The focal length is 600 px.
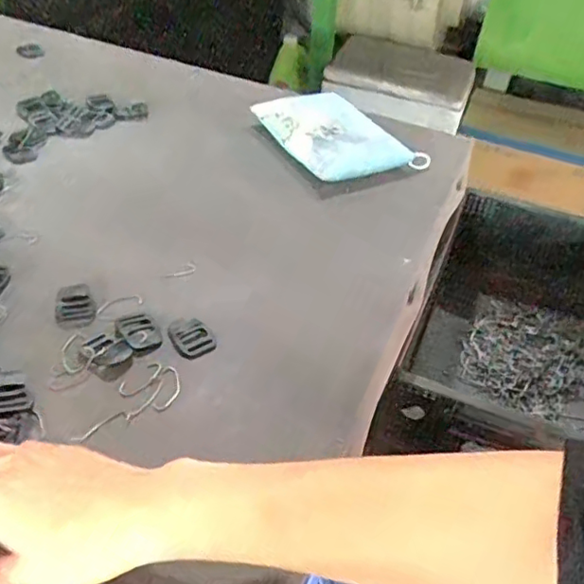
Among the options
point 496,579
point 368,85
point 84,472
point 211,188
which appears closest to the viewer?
point 496,579

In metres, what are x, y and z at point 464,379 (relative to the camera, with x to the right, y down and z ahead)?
(0.200, 0.101, 0.689)

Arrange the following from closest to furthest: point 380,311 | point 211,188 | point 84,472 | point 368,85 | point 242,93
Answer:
point 84,472, point 380,311, point 211,188, point 242,93, point 368,85

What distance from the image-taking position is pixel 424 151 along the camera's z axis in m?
0.695

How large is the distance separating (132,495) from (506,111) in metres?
1.957

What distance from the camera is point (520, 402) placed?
0.668 metres

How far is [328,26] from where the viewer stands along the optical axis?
1550 millimetres

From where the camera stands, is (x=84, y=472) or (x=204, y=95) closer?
(x=84, y=472)

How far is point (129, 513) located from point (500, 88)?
1940 millimetres

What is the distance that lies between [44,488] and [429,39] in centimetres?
188.0

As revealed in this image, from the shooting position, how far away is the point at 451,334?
743 millimetres

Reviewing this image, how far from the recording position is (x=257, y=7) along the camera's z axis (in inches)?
80.12

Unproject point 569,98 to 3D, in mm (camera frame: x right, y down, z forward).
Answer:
(881, -613, 1907)

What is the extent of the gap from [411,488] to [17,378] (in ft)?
0.941

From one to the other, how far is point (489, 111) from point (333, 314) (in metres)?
1.733

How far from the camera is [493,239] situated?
0.775m

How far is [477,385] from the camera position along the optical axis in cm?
68.4

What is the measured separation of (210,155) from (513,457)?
1.567ft

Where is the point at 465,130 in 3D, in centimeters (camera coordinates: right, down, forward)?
(51.6, -48.2, 179.2)

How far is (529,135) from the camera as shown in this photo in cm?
203.1

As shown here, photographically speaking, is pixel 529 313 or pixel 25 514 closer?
pixel 25 514

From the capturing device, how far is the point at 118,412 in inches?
16.12

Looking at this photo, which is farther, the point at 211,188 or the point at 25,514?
the point at 211,188
